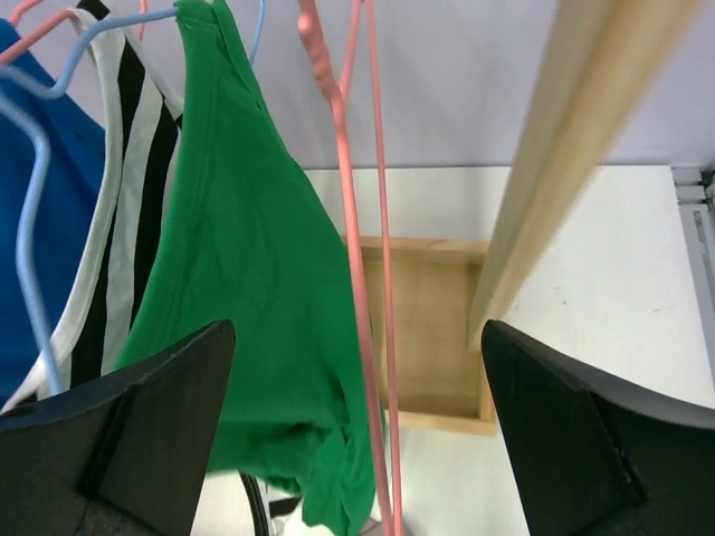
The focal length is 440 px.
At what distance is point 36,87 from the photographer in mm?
304

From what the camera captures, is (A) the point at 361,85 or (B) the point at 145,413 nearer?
(B) the point at 145,413

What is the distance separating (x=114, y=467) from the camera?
0.256 ft

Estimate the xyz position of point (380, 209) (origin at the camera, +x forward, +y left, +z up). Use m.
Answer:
(0.657, -0.028, 0.095)

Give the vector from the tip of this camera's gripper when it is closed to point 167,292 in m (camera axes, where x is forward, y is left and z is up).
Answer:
(0.064, 0.093, 0.010)

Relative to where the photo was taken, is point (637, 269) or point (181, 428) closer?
point (181, 428)

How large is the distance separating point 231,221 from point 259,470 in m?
0.167

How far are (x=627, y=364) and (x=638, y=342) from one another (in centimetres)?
3.3

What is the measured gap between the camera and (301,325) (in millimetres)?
399

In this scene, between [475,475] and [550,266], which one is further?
[550,266]

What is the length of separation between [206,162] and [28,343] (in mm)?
234

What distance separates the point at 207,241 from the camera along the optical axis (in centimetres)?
24.8

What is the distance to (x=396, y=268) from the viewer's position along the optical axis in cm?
62.4

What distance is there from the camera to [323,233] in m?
0.391

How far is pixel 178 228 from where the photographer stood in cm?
22.3

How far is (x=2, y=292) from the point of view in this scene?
311 mm

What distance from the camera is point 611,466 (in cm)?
7.3

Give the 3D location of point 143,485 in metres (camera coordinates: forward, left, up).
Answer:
(0.088, 0.044, -0.043)

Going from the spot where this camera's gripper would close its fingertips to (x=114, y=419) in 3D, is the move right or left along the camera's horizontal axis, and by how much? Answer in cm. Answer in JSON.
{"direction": "left", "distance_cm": 4.3}

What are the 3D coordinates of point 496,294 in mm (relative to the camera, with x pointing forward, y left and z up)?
(287, -88, -14)

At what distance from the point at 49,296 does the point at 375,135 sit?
1.431ft

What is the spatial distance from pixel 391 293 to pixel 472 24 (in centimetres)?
33.2

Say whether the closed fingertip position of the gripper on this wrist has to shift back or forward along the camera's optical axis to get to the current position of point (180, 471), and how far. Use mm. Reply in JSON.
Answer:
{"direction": "back", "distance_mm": 44}

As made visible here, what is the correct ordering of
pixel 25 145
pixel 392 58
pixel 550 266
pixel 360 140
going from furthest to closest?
pixel 360 140 > pixel 550 266 > pixel 392 58 > pixel 25 145

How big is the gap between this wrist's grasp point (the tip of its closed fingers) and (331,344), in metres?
0.304

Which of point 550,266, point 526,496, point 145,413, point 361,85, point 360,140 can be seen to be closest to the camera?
point 145,413

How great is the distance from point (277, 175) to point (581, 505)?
0.930 feet
